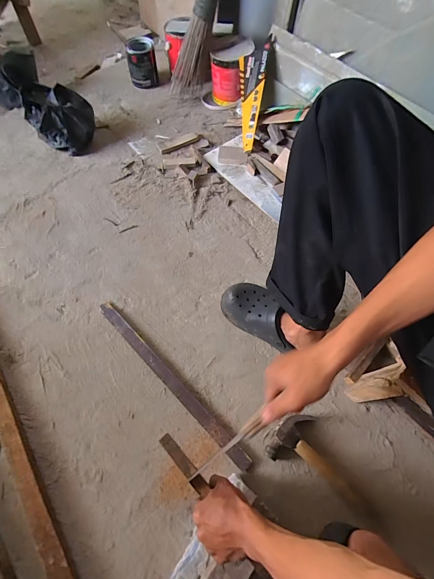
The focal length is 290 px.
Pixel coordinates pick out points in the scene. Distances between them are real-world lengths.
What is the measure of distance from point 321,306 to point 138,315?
44.2 centimetres

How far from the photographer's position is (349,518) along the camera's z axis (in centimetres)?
54.1

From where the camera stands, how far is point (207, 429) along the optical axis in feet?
2.004

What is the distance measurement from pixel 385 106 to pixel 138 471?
74.4cm

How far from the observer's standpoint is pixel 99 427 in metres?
0.618

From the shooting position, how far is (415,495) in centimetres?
56.6

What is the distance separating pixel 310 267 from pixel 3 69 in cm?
118.2

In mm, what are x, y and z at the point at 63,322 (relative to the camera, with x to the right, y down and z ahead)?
(-389, 84, 720)

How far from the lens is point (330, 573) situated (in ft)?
0.871

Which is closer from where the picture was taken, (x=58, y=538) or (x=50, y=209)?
(x=58, y=538)

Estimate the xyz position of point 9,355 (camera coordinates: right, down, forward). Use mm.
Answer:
(-496, 158, 682)

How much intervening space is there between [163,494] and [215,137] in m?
1.045

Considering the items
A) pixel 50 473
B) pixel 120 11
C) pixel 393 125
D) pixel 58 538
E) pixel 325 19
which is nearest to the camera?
pixel 393 125

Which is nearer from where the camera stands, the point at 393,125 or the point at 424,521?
the point at 393,125

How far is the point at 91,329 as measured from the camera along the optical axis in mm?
709

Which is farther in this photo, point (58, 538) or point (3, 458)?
point (3, 458)

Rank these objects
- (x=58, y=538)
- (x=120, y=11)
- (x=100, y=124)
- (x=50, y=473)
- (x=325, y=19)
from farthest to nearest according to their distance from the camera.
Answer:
1. (x=120, y=11)
2. (x=100, y=124)
3. (x=325, y=19)
4. (x=50, y=473)
5. (x=58, y=538)

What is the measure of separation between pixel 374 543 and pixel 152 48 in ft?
4.729

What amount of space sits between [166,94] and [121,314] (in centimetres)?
91.4

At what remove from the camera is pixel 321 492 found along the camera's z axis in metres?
0.568

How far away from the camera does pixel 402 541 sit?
52.5 centimetres

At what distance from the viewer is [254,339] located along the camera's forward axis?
0.705 metres

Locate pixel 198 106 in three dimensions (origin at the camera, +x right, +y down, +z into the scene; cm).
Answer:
(-7.0, -68.8, 107.3)
